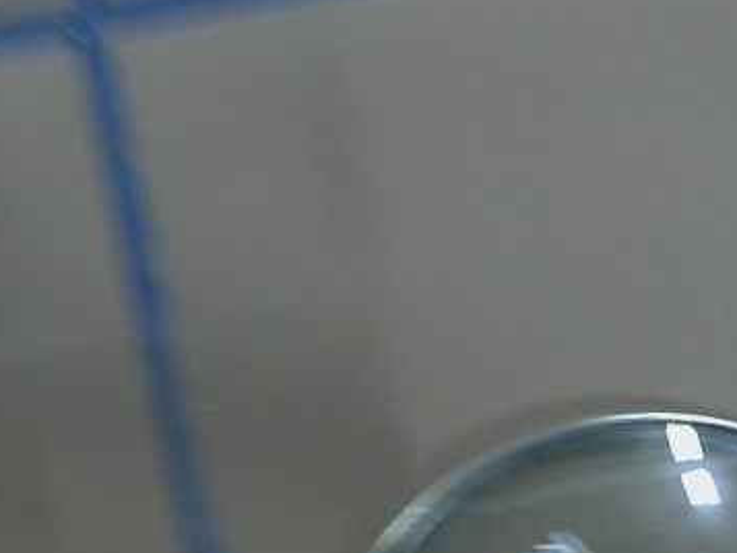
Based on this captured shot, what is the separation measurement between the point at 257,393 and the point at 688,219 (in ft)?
0.448

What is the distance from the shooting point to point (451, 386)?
0.922ft

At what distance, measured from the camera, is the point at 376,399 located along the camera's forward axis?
28.3 centimetres

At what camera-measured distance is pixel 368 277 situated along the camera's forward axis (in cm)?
28.5

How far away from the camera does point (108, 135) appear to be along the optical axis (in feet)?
0.993

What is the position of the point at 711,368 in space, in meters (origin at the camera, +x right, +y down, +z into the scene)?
(0.100, 0.027, 0.271)

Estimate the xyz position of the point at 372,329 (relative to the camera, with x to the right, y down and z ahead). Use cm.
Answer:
(0.1, 1.6, 28.4)

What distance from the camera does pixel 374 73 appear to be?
0.954ft

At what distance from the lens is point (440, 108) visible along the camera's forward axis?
0.287m

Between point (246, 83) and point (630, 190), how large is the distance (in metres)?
0.119

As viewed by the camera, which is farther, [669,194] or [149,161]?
[149,161]

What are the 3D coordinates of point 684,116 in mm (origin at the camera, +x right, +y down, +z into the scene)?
(92, -47, 276)

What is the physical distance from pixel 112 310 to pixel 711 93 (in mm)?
189

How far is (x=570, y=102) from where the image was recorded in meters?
0.281

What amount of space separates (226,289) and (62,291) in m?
0.050

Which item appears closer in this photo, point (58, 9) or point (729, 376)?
point (729, 376)

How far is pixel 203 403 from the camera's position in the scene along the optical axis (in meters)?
0.290

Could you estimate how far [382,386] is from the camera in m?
0.283

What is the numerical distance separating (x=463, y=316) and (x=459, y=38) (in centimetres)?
8.3

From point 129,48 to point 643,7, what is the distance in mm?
154
